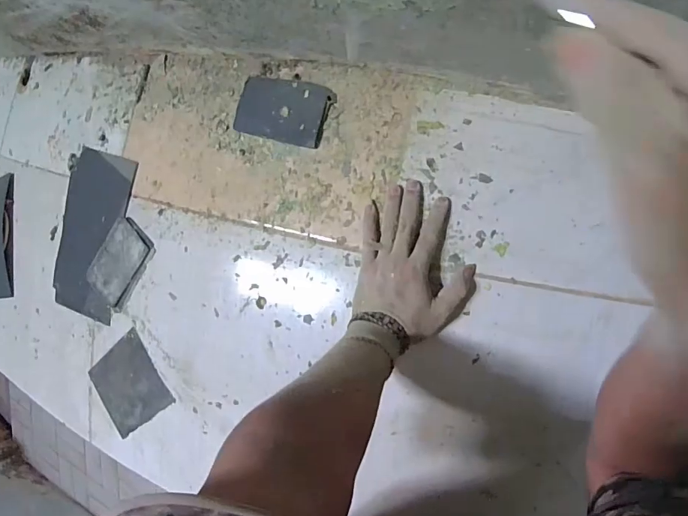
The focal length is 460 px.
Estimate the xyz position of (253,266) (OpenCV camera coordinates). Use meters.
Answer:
(-0.106, 0.012, 0.535)

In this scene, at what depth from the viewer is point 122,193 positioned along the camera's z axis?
60.0cm

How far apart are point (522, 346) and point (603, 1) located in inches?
15.15

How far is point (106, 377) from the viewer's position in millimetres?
613

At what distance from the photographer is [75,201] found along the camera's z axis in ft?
2.090

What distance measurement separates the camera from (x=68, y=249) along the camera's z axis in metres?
0.639

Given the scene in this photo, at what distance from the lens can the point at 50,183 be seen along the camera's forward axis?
658 mm

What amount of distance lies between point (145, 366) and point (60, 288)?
21.4 cm

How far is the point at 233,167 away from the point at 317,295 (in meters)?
0.186

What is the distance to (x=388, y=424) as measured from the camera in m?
0.487

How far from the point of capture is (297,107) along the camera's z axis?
50.8 cm

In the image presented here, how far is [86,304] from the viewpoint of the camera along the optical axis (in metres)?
0.621

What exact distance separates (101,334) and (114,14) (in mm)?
438

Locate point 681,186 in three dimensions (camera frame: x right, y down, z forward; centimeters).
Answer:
(9.0, -1.7, 9.8)

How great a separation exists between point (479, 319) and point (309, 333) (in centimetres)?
18.6

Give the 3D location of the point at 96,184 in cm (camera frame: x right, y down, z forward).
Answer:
(-37.7, -9.7, 62.0)

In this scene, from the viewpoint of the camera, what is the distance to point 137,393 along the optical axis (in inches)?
23.18
